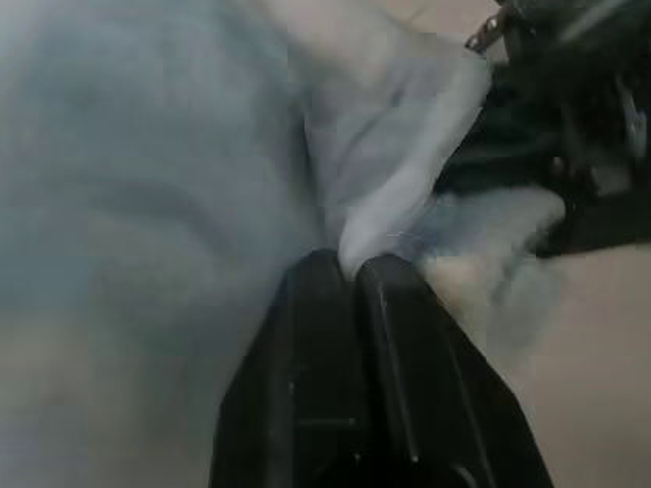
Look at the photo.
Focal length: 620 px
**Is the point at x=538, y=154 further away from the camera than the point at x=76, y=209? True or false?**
True.

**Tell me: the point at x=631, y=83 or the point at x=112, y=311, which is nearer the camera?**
The point at x=112, y=311.

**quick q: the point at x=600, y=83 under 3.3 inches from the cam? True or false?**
False.

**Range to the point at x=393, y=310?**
2.9 inches.

